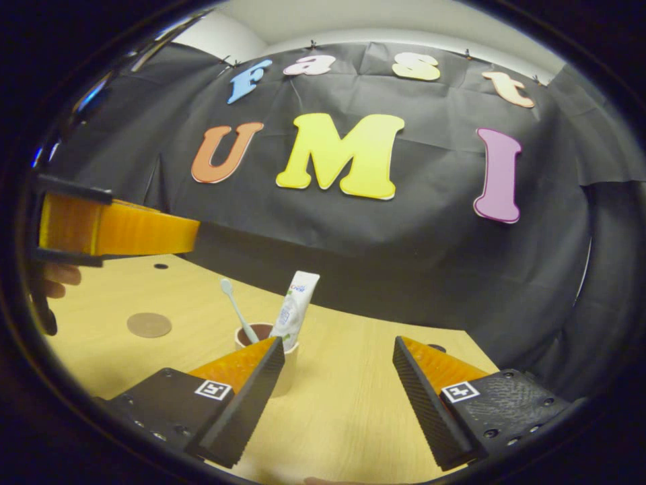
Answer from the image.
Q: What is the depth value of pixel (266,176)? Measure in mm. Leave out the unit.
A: 631
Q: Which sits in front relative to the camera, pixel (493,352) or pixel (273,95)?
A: pixel (493,352)
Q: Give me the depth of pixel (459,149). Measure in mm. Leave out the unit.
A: 449
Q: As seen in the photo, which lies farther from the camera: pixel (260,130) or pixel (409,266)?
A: pixel (260,130)
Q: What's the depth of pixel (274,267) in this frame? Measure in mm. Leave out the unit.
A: 627
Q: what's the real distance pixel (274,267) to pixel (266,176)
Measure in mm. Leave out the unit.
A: 318
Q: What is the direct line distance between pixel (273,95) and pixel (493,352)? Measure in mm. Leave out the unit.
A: 1293
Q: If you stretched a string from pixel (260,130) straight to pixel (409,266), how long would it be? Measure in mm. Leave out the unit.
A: 702
